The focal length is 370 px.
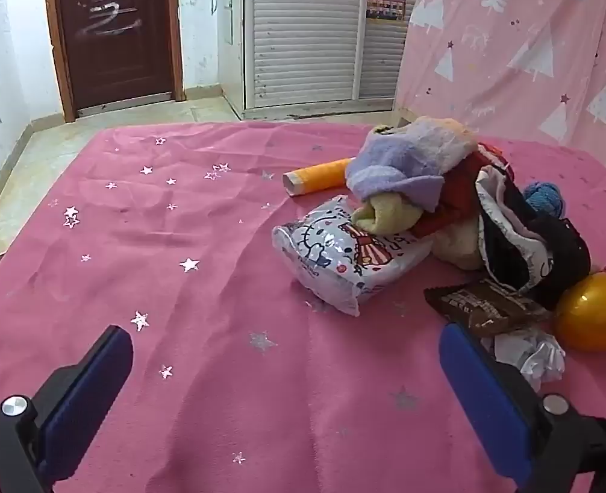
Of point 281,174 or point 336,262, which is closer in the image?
point 336,262

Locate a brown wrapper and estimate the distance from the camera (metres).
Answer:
(479,305), 0.154 metres

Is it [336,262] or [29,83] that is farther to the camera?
[29,83]

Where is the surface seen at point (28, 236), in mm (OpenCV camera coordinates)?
(-180, -4, 194)

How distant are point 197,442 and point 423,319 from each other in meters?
0.116

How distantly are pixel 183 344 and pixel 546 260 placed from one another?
0.557 feet

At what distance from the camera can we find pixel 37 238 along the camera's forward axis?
0.193m

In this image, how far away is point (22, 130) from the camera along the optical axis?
1879 millimetres

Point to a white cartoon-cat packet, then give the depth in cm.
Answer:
(341, 255), 16.4 cm

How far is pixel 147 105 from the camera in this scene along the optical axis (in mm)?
2336

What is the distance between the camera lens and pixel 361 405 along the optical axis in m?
0.137

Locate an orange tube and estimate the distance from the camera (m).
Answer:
[320, 176], 0.243 m

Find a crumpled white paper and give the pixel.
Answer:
(531, 352)

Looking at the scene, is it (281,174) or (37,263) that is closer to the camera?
(37,263)

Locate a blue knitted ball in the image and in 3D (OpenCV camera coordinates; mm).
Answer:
[544,199], at (180, -32, 232)

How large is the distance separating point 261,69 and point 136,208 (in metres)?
2.004

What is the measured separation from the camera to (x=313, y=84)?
7.039ft

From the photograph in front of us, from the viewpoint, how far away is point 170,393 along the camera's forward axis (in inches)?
5.26

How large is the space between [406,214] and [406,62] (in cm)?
180.6

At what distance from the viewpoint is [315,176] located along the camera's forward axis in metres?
0.242

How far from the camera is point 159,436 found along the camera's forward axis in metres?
0.119

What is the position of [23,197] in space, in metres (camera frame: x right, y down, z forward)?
(-1.400, -0.223, 1.462)

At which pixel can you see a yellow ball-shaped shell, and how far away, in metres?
[587,311], 0.143 metres
